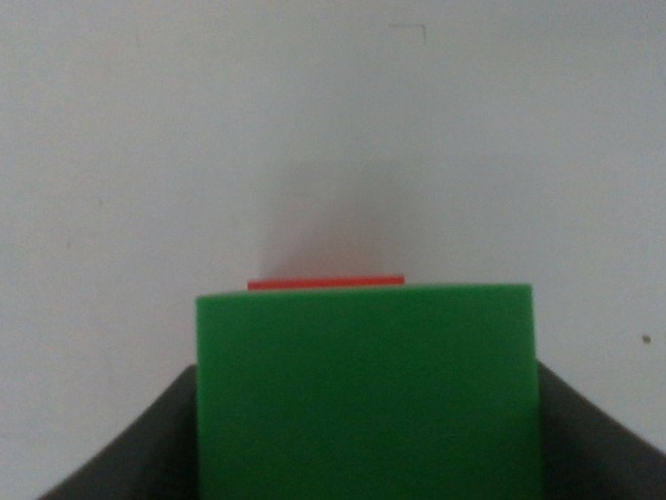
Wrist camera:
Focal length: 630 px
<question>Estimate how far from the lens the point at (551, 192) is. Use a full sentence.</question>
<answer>Relative to the camera, the point at (551, 192) sits at a depth of 254 millimeters.</answer>
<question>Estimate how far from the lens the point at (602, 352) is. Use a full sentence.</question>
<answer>Relative to the camera, the point at (602, 352) sits at a depth of 248 millimeters.</answer>
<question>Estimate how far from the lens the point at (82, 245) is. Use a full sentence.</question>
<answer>Relative to the camera, the point at (82, 245) sits at a depth of 246 millimeters.</answer>
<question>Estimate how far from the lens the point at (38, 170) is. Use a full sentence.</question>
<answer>Relative to the camera, the point at (38, 170) sits at a depth of 249 millimeters.</answer>
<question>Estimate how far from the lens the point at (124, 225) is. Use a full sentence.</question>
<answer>Relative to the camera, the point at (124, 225) sits at a depth of 247 millimeters.</answer>
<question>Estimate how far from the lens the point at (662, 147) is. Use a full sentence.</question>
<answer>Relative to the camera, the point at (662, 147) sits at a depth of 258 millimeters.</answer>
